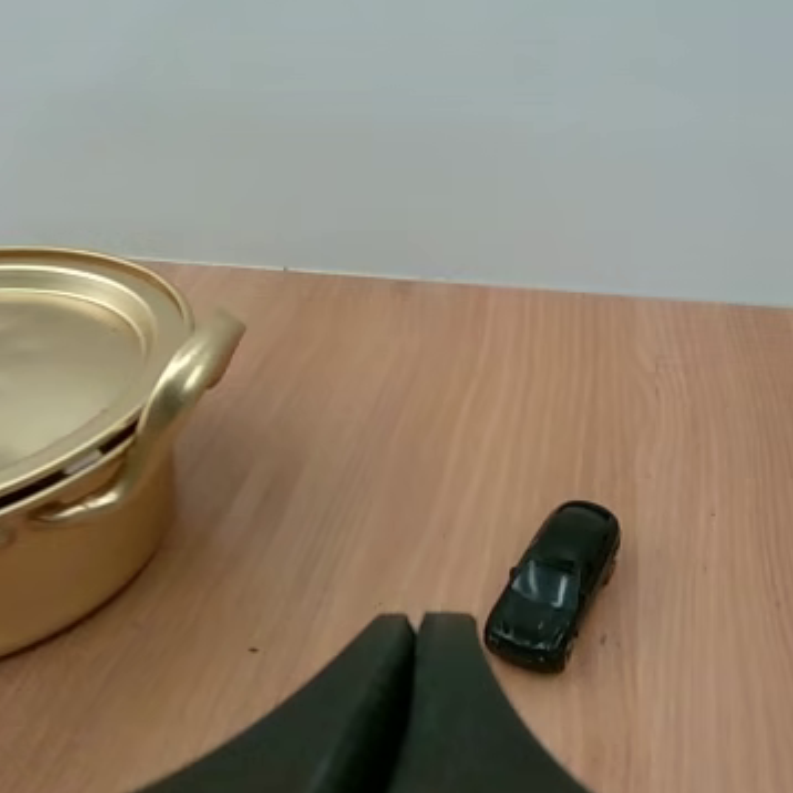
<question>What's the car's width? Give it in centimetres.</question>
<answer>In reality, the car is 2.6 centimeters wide.</answer>
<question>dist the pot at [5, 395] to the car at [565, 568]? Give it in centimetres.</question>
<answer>Straight-line distance, the pot at [5, 395] to the car at [565, 568]: 18.1 centimeters.</answer>
